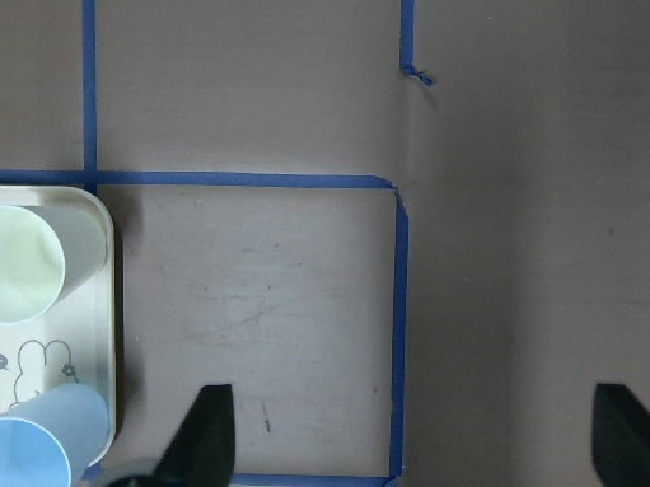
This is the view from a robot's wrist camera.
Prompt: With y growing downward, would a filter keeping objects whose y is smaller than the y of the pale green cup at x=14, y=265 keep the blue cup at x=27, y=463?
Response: no

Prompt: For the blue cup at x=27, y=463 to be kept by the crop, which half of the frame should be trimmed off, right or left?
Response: right

